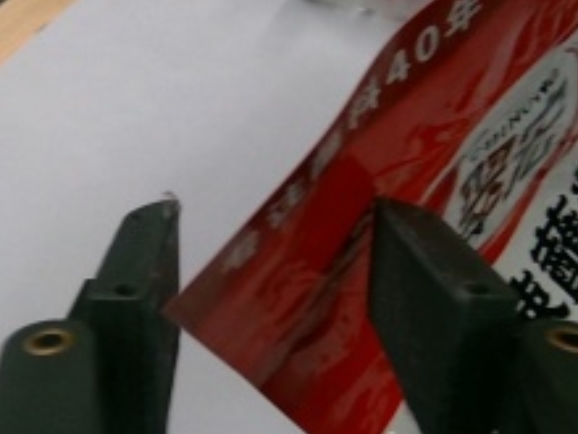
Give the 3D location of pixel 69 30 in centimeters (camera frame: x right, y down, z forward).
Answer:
(-16.2, -13.8, 40.2)

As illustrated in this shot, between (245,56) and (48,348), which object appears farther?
(245,56)

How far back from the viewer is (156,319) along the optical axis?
7.4 centimetres

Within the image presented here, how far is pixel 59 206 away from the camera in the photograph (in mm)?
305

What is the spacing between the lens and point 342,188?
4.11 inches

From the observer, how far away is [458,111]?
4.93 inches

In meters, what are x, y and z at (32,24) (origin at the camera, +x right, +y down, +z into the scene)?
(-0.209, -0.157, 0.441)

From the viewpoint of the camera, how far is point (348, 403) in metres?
0.135

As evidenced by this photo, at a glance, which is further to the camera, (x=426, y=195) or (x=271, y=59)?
(x=271, y=59)

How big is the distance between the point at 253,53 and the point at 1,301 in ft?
0.719

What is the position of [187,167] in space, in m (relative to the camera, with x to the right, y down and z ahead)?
(-0.058, -0.028, 0.320)

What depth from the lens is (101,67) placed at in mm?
376

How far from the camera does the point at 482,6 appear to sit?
0.114m

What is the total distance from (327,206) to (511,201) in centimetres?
7.6

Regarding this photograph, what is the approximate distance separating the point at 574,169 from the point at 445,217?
6.7 cm

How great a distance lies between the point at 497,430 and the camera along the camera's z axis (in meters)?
0.080

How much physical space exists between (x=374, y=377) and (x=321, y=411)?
1.6cm

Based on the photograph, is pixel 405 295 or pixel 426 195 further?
pixel 426 195

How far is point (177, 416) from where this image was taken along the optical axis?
0.237m

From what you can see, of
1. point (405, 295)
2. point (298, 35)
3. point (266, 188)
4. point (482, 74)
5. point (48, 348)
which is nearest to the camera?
point (48, 348)

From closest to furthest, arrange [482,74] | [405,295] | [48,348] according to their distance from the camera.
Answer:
[48,348] → [405,295] → [482,74]

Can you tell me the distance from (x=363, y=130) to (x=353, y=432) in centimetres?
7.4

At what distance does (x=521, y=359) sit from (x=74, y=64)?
374 mm
